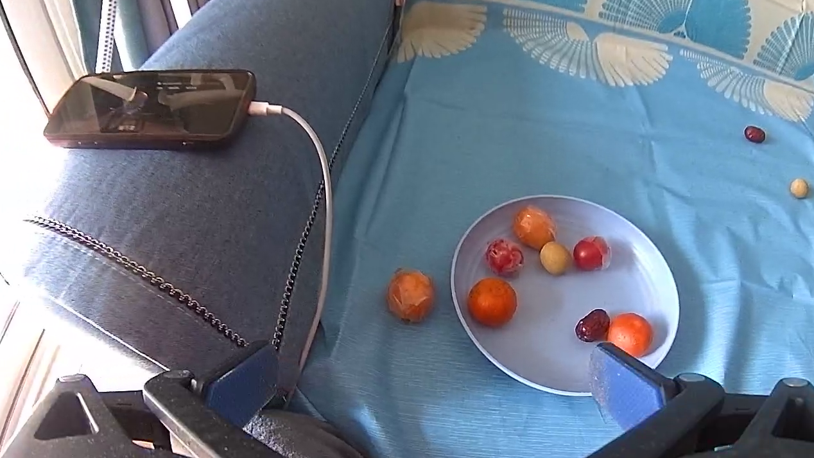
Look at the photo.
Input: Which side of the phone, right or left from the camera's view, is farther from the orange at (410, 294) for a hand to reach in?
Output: left
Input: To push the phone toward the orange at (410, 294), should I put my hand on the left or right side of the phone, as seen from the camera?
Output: left
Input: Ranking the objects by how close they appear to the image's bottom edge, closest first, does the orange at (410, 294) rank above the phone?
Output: yes
